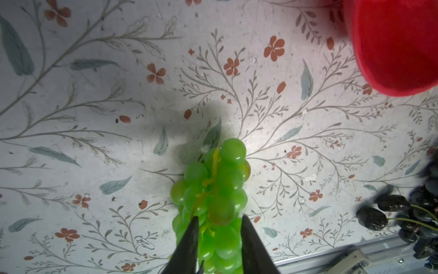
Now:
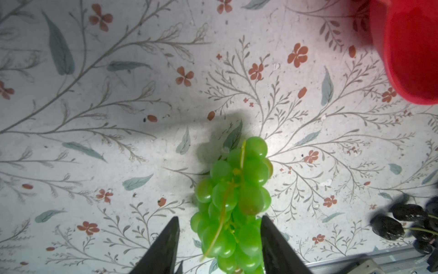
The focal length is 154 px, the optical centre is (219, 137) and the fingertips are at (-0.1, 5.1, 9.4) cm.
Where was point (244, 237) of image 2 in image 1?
[218, 240]
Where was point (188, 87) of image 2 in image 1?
[160, 85]
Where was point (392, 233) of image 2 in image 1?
[376, 224]
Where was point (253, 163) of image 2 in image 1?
[227, 169]
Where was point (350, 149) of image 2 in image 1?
[333, 143]
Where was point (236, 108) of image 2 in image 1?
[214, 105]
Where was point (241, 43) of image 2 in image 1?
[214, 36]
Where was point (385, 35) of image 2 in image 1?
[354, 25]
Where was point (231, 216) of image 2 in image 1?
[206, 219]
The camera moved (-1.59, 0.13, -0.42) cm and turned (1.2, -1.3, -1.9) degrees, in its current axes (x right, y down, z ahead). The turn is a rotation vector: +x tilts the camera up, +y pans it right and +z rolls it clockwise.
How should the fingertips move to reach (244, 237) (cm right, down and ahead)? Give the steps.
Same point in image 1: (218, 240)
Lens distortion: small
Without the rotation = (218, 240) rotated by (-1.2, 1.3, 1.9) degrees = (218, 245)
Shift in x = 218 − 244 = -26 px
Pixels from centre = 218 − 219 = -1 px
Depth = (focal length × move right − pixels from centre × move ahead) ÷ shift = (154 × (-1.59) − (-1) × (-0.42)) ÷ (-26) = (-244.86 − 0.42) ÷ (-26) = -245.28 ÷ (-26) = 9.4 cm
Right of the camera ≈ 1.5 cm
Down from the camera ≈ 5.7 cm
From the fingertips = (right, down, depth) − fingertips = (1.5, 5.7, 9.4) − (-0.1, 5.1, 9.4) = (1.6, 0.6, 0.0) cm
Would the fingertips close on that exact spot? yes
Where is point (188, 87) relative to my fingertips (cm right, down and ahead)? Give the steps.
Same point in image 1: (160, 85)
Lens distortion: small
Without the rotation = (160, 85) rotated by (-1.2, 1.3, 1.9) degrees = (166, 87)
Shift in x = 166 − 188 = -22 px
Pixels from centre = 166 − 219 = -53 px
Depth = (focal length × move right − pixels from centre × move ahead) ÷ shift = (154 × (-1.59) − (-53) × (-0.42)) ÷ (-22) = (-244.86 − 22.26) ÷ (-22) = -267.12 ÷ (-22) = 12.1 cm
Right of the camera ≈ -2.4 cm
Down from the camera ≈ -3.7 cm
From the fingertips = (right, down, depth) − fingertips = (-2.4, -3.7, 12.1) − (-0.1, 5.1, 9.4) = (-2.3, -8.8, 2.7) cm
Would the fingertips close on that exact spot? no
